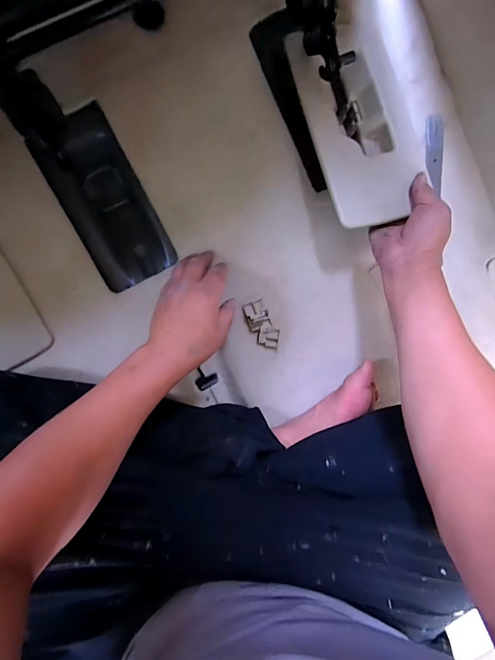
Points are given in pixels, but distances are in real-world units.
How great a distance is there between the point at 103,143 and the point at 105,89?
6.3 cm

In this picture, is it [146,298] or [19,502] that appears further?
[146,298]

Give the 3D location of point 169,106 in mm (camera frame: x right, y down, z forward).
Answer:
(-103, -294, 458)

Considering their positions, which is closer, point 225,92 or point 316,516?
point 316,516

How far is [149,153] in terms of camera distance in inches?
18.18

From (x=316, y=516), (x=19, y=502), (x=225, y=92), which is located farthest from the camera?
(x=225, y=92)

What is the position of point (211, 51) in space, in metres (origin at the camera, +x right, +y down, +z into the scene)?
(-0.047, -0.359, 0.448)

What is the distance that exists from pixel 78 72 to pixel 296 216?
1.079 feet

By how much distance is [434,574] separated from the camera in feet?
1.176

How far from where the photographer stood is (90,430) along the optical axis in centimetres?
33.9

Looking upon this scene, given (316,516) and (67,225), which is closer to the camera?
(316,516)

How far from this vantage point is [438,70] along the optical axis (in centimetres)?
48.7

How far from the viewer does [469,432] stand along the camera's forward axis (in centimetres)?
31.4

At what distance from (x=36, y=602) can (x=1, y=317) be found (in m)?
0.334

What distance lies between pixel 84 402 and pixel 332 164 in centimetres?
39.7

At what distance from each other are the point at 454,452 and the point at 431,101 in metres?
0.468

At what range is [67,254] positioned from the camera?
47.1 centimetres

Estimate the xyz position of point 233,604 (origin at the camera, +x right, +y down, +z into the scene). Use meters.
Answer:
(-0.013, 0.257, 0.326)

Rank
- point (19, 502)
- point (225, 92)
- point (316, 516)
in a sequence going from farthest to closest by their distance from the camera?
point (225, 92)
point (316, 516)
point (19, 502)

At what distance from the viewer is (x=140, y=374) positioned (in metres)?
0.366

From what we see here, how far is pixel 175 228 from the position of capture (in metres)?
0.479

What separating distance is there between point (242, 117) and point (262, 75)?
6.1cm

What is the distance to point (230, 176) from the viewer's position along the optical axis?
473 mm
